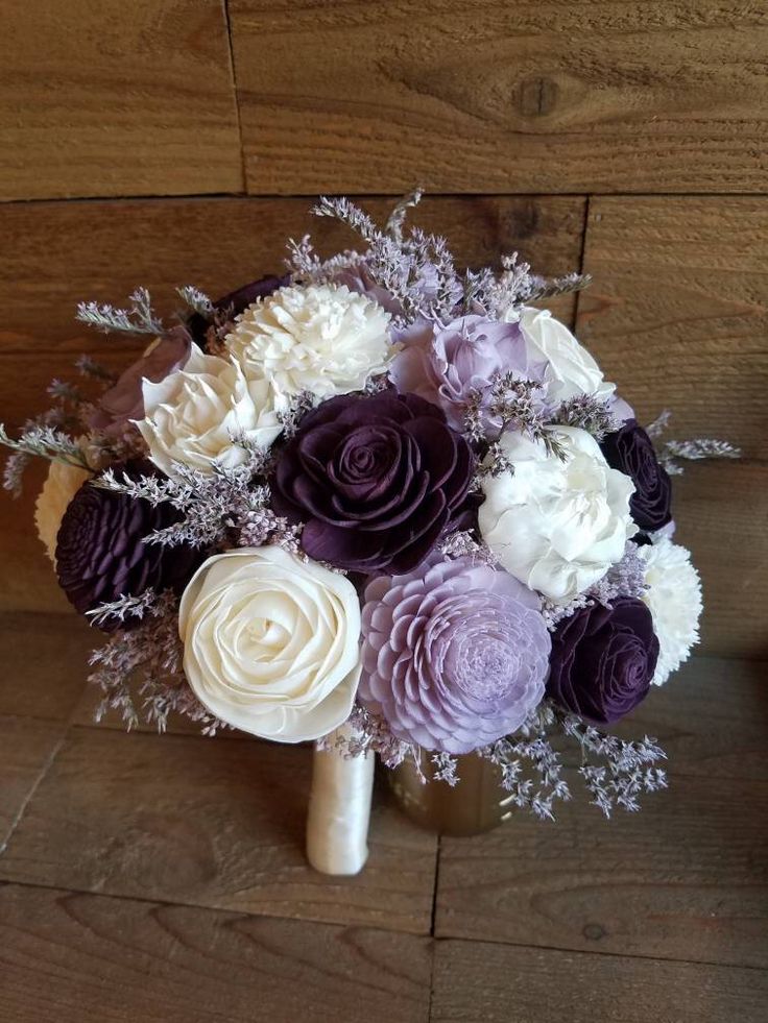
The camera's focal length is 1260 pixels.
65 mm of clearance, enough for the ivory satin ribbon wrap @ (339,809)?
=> yes
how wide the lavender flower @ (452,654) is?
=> roughly 66 mm
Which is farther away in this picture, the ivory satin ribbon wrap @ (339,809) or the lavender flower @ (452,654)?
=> the ivory satin ribbon wrap
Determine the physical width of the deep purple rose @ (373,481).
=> roughly 69 mm
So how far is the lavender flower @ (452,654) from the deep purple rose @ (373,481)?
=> roughly 66 mm
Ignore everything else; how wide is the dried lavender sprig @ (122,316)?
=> roughly 19 mm
